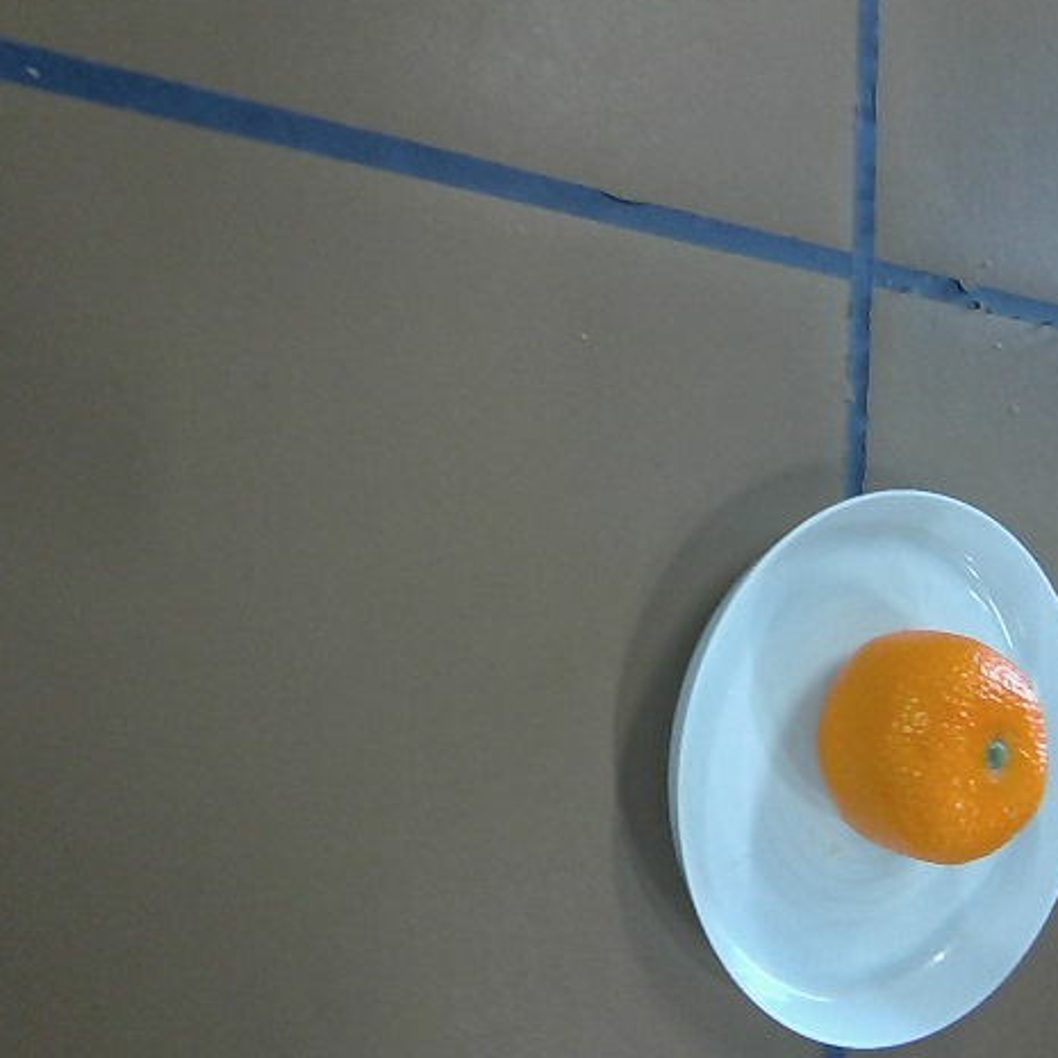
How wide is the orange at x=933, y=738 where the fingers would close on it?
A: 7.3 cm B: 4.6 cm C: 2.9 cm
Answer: A
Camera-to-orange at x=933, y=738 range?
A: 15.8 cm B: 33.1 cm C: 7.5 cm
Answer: B
